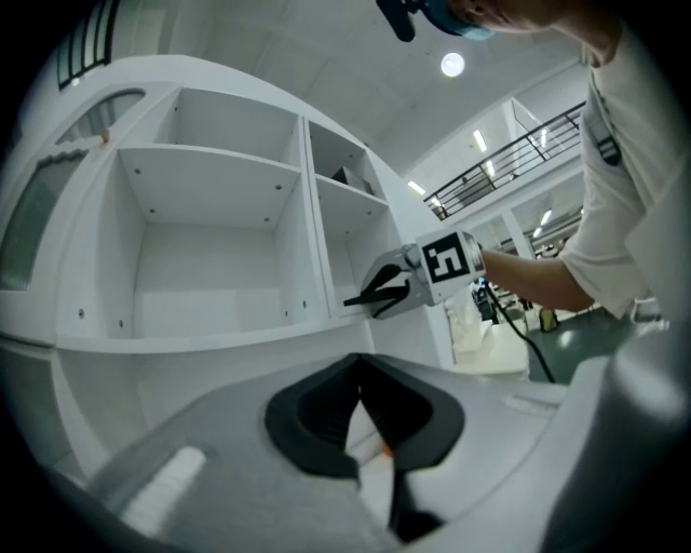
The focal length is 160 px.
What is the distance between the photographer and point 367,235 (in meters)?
0.571

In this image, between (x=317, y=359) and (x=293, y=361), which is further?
(x=317, y=359)

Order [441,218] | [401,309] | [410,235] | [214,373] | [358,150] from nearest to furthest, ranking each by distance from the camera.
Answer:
[401,309] → [214,373] → [358,150] → [410,235] → [441,218]

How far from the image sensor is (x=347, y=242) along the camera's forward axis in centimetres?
65.8

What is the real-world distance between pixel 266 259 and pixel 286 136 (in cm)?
45.0

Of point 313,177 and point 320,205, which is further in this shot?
point 320,205

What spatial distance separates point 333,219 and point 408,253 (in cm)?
35.5

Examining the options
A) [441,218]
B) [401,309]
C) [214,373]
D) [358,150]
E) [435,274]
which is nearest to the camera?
[435,274]

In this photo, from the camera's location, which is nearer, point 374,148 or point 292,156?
point 292,156

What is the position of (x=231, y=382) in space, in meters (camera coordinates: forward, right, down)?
(0.297, -0.288, 0.262)

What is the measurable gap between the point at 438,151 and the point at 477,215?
93.32 inches

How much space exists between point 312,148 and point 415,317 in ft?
2.260

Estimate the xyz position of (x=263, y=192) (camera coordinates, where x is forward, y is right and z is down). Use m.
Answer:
(0.337, -0.207, -0.193)

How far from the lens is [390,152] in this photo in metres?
3.924

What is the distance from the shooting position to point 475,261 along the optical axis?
0.171 meters

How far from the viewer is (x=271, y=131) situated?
1.389 ft

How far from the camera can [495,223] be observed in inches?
125.20

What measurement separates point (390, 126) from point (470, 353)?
531.8 cm

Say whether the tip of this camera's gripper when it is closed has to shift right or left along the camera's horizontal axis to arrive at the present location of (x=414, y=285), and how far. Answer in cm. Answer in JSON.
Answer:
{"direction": "right", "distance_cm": 8.8}

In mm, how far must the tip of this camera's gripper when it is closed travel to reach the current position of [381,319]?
177

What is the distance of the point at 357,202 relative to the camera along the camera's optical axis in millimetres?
453

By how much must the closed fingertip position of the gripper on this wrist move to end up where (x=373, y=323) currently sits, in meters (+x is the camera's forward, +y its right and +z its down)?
(0.468, 0.071, 0.127)

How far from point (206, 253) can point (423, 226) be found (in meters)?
1.479

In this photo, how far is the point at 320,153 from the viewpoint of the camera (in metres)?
0.553

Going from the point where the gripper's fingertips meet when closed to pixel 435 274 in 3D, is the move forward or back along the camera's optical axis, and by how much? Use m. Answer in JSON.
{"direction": "forward", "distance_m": 0.084}

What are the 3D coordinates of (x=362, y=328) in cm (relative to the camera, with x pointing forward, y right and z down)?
(57.9, 3.9, 20.1)

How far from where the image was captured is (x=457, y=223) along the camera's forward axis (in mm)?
3388
